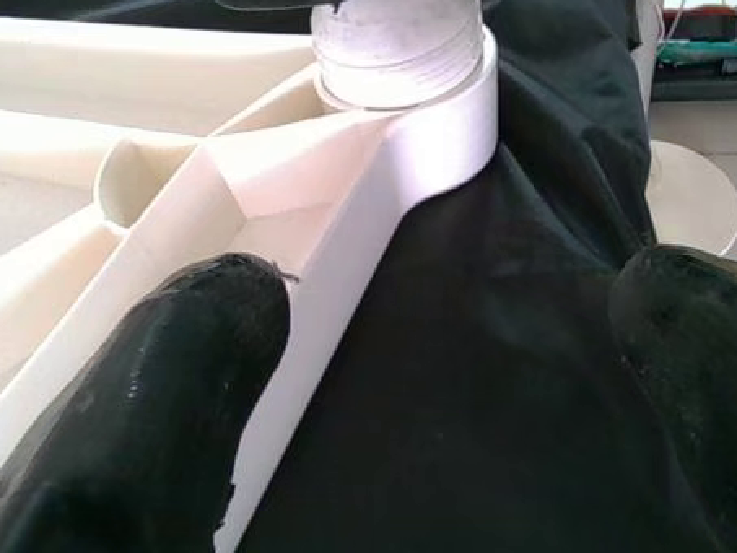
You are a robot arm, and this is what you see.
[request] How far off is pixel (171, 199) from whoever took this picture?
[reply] 7.2 in
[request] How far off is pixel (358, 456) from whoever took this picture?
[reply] 6.6 in
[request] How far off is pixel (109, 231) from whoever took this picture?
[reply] 7.0 in
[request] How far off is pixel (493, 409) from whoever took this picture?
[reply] 6.5 in
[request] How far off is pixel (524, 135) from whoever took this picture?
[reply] 8.6 in
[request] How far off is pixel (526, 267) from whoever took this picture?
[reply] 7.4 in
